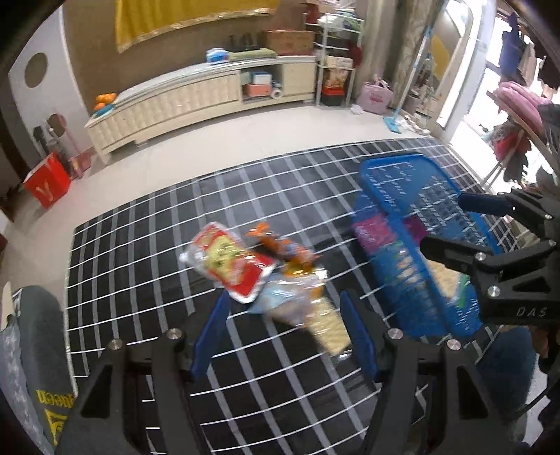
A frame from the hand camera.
Operator: To slide the basket near 403,172 to the nearest side edge of the photo, which way should it move, left or right?
Robot: Right.
Operator: Looking at a transparency of this image from its reverse side, is the basket near 403,172 to the left or right?
Robot: Left.
